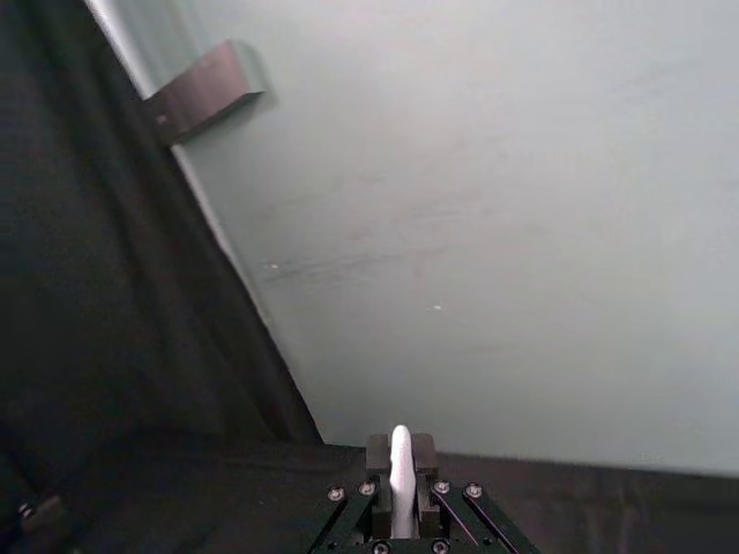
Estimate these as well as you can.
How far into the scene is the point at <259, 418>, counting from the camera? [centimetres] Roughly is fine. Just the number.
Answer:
102
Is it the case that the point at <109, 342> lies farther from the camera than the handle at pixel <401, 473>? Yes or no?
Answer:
Yes
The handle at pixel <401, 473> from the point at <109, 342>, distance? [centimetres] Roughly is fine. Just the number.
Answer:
89
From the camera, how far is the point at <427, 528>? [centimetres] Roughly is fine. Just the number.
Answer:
13
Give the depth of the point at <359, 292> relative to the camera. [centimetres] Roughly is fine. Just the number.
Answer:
85
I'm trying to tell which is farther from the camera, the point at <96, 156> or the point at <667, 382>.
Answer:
point at <96, 156>
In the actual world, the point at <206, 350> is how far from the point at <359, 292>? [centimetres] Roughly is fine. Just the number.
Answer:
37
